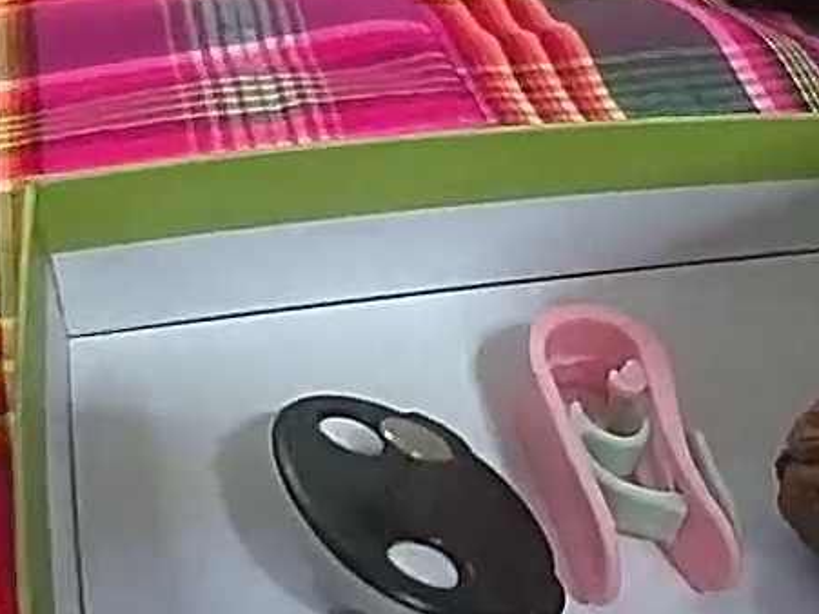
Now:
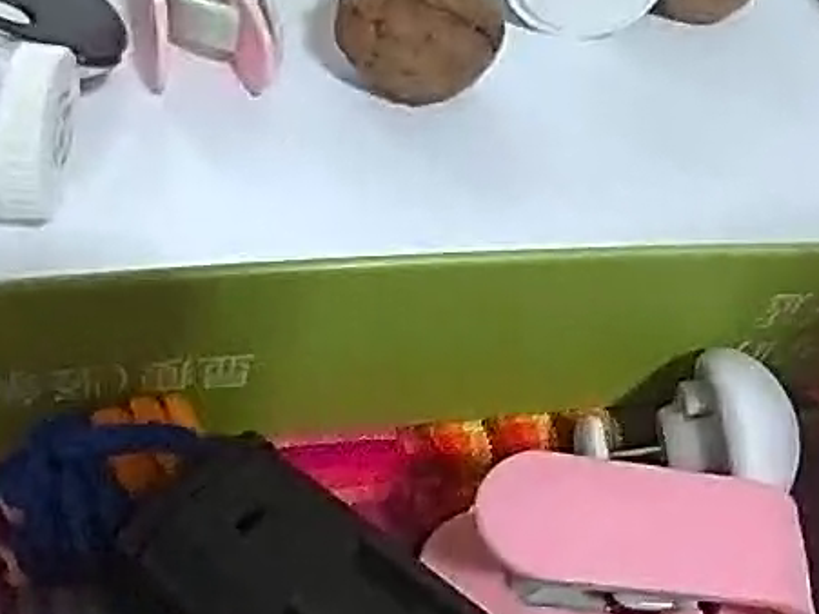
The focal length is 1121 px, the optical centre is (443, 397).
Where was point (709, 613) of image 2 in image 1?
out of view
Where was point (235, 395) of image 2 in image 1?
out of view
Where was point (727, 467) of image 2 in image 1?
out of view
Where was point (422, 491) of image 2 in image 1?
out of view
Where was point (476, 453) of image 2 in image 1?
out of view
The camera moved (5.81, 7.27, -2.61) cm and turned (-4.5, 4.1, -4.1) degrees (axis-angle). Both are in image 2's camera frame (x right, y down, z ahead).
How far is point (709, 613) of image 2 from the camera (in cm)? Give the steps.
Same point in image 1: out of view, so can't triangulate
Depth ≈ 13.4 cm
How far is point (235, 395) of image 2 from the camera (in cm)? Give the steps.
Same point in image 1: out of view, so can't triangulate
Depth ≈ 14.1 cm
